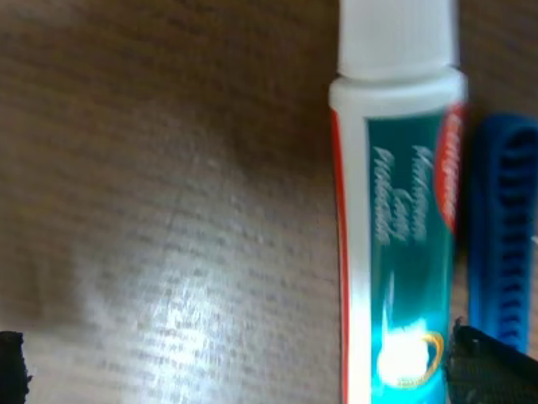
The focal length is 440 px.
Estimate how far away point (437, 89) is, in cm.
6.7
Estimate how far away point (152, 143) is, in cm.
9.0
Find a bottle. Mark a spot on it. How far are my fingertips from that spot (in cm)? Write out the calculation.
Where the fingertips would meet: at (222, 353), depth ≈ 9.5 cm
Bottle: at (398, 89), depth ≈ 6.8 cm
Ahead = object depth - fingertip depth = 6.8 - 9.5 = -2.7 cm
Right of the fingertips ≈ 2.8 cm
Down from the fingertips ≈ -5.1 cm
Total distance = √(ahead² + right² + down²) = √((-2.7)² + 2.8² + (-5.1)²) = 6.4 cm
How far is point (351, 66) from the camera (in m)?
0.071
